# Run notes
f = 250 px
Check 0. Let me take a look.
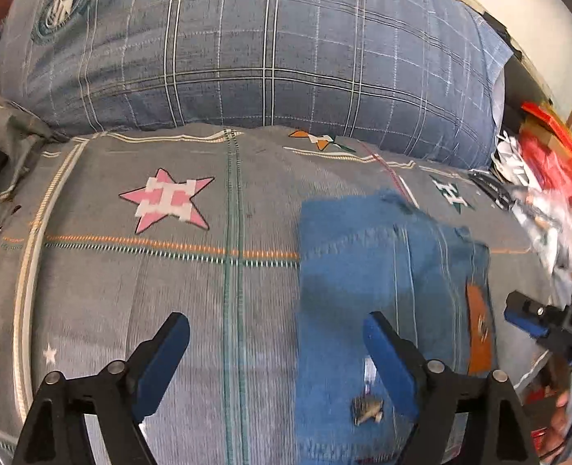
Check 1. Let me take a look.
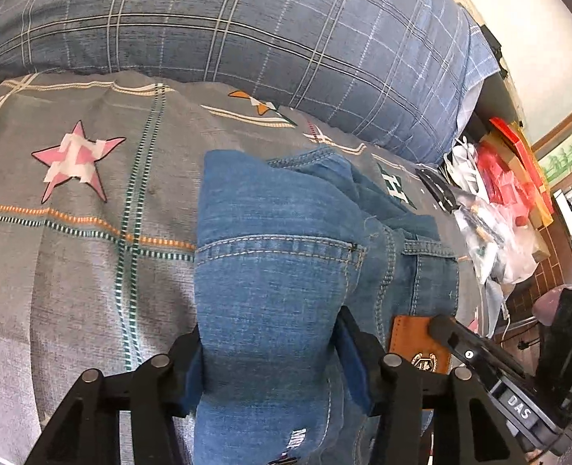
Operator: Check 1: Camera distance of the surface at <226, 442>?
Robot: 7.4 cm
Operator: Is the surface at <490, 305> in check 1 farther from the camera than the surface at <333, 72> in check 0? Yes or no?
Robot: Yes
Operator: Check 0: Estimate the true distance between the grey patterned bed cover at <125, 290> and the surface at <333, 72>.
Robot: 39.7 cm
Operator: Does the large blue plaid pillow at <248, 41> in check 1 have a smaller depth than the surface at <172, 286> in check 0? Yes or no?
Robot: No
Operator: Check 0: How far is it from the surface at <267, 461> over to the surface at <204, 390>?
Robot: 6.3 cm
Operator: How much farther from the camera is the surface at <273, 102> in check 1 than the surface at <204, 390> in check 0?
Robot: 23.5 cm
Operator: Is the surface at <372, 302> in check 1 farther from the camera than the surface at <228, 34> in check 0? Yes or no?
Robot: No
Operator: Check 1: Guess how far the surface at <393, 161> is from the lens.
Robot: 47.4 cm
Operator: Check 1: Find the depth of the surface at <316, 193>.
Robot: 10.7 cm
